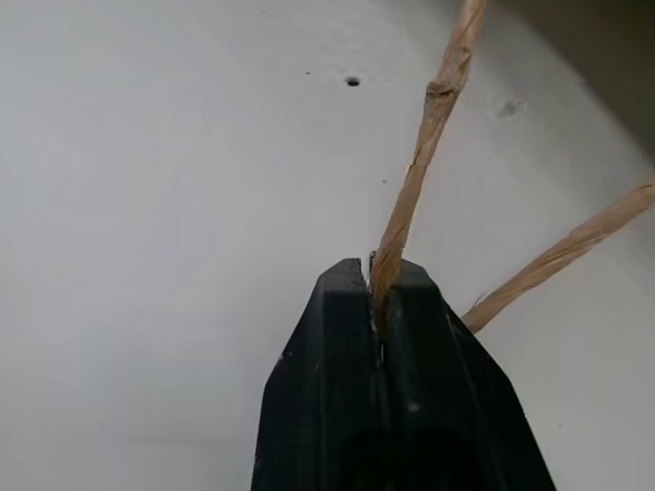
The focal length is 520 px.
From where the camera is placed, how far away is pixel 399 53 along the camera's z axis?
12.8cm

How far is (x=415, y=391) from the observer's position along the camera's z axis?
64 mm

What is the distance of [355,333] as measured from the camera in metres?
0.07

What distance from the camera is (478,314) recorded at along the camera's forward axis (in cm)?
9.1

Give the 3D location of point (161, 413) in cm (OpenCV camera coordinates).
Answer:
(-3.1, 3.2, 9.6)

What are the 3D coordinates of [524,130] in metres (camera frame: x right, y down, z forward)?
(0.046, -0.027, 0.120)

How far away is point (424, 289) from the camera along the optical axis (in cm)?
7.9

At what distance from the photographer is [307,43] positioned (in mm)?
130

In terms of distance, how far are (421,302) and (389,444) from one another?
22 millimetres

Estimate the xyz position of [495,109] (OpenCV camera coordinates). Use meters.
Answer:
(0.040, -0.032, 0.122)

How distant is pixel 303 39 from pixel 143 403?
94 mm

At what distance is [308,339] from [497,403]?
26mm

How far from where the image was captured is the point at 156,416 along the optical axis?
0.10 m

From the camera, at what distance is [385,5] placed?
0.13 meters

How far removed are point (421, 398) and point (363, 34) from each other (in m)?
0.10

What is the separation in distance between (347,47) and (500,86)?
3.9cm

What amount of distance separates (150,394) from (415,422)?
57mm

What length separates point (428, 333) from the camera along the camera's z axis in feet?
0.23
